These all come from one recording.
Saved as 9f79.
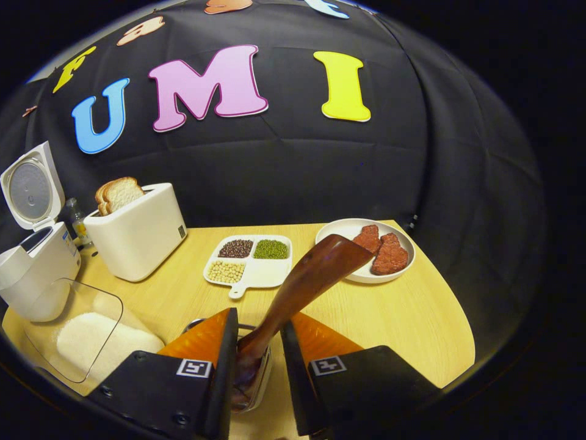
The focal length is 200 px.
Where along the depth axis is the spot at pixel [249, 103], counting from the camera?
427 millimetres.

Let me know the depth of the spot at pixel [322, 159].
515 millimetres.

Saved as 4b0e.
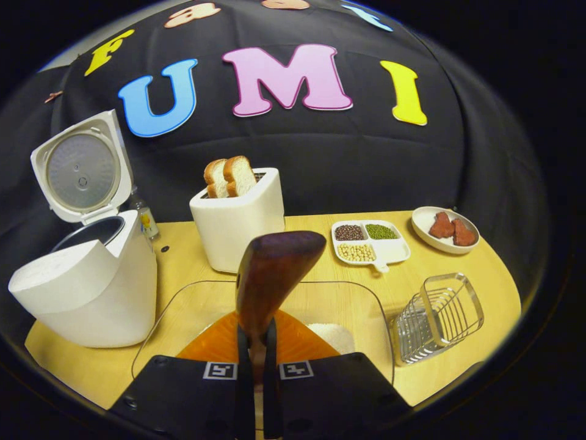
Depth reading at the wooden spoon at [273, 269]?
68 millimetres.

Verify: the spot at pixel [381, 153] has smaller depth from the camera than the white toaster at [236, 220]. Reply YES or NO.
NO.

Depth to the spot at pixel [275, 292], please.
75 millimetres.

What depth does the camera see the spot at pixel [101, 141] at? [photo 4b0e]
199 millimetres.

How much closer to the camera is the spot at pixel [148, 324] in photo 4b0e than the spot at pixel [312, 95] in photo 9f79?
254 millimetres.

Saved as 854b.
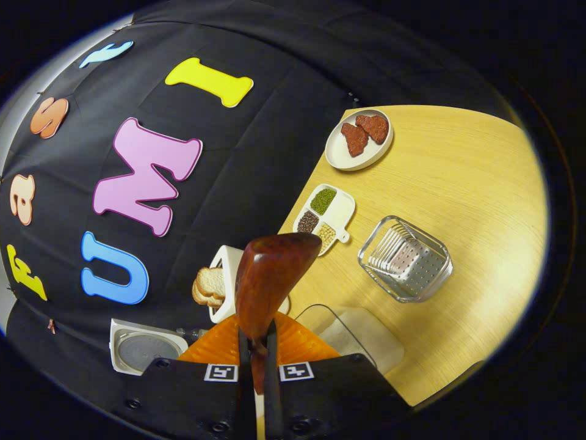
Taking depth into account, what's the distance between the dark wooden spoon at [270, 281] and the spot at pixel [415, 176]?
329 millimetres.

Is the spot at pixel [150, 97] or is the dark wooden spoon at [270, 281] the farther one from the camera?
The spot at pixel [150, 97].

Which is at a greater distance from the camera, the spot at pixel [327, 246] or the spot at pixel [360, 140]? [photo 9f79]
The spot at pixel [360, 140].

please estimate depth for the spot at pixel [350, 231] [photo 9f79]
426 millimetres.

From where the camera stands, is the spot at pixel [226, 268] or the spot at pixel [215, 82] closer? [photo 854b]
The spot at pixel [226, 268].

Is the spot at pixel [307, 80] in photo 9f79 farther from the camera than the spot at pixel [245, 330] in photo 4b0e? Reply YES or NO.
YES.

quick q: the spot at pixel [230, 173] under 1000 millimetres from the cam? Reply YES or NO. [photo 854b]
YES.

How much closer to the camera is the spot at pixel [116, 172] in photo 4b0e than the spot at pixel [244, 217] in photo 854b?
361 millimetres.

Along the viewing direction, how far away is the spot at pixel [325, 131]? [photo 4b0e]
509 millimetres.

